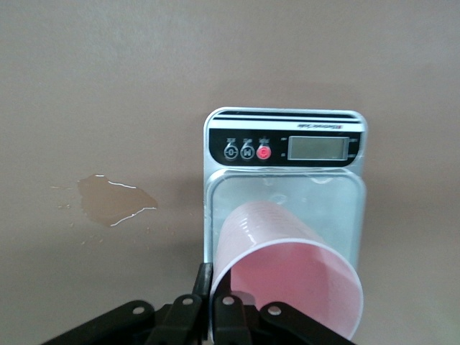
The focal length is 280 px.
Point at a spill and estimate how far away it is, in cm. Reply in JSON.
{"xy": [116, 200], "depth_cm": 26.6}
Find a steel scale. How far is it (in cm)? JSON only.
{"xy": [287, 154], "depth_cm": 25.0}
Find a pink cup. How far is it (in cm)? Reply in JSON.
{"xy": [287, 276], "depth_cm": 20.0}
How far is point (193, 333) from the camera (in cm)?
10.5
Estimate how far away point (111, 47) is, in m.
0.234
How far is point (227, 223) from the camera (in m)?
0.212
